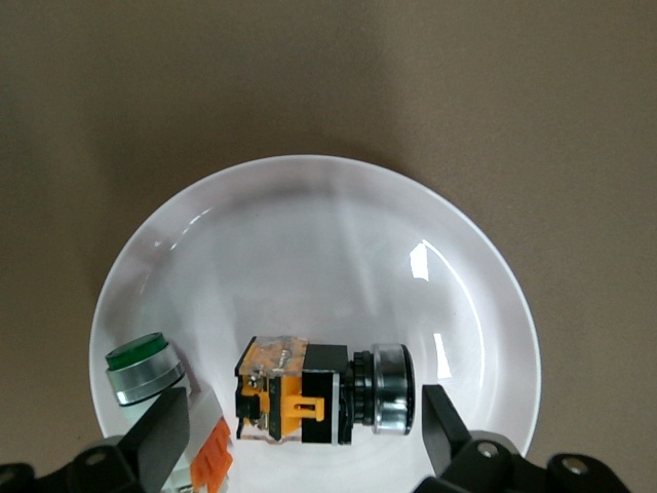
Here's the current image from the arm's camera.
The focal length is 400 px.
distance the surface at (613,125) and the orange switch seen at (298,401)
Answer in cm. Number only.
16.2
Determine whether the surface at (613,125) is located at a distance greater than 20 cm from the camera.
No.
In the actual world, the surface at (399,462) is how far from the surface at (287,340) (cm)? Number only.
7.8
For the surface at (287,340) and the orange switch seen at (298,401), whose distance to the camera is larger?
surface at (287,340)
